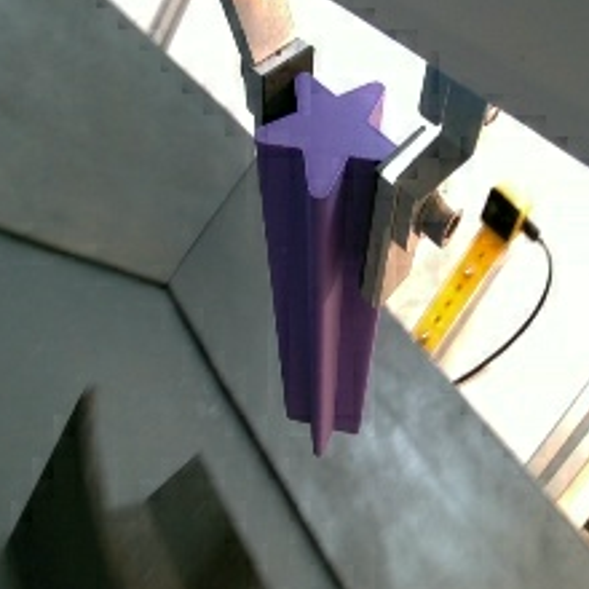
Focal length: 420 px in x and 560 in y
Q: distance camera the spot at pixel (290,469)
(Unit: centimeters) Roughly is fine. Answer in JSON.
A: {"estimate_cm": 39}
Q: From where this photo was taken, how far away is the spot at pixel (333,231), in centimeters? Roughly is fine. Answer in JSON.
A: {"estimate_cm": 12}
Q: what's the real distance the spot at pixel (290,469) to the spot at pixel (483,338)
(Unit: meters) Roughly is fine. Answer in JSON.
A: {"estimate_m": 0.30}
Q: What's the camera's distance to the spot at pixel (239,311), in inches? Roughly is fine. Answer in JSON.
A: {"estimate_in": 19}
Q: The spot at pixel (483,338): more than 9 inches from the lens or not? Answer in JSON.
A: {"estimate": true}
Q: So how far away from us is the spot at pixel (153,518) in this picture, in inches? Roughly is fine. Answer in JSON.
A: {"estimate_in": 10}
